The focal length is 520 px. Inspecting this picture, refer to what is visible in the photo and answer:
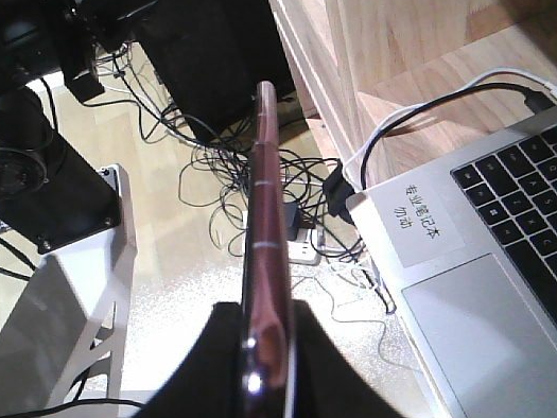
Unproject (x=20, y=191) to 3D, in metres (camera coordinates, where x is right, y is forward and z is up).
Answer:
(-0.229, 0.464, 0.015)

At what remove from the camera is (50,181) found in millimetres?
488

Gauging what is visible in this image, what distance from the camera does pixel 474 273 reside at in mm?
370

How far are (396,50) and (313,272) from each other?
0.803 metres

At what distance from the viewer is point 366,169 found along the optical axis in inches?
19.44

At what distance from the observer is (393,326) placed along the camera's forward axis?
115.8 centimetres

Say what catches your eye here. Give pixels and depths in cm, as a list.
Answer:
- phone [265,211]: 11.5 cm

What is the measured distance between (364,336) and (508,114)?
785mm

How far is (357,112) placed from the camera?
0.535 meters

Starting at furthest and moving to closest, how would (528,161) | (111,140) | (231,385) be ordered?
(111,140) > (528,161) > (231,385)

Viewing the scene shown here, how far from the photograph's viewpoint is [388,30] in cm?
47.0

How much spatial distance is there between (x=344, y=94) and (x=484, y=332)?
0.911 ft

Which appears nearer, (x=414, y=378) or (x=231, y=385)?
(x=231, y=385)

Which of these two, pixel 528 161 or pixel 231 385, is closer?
pixel 231 385

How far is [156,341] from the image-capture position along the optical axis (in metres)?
1.289

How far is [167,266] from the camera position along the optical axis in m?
1.363

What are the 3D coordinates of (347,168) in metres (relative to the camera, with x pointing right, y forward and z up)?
(0.068, 0.519, 0.040)

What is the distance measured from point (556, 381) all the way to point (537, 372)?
0.036 ft
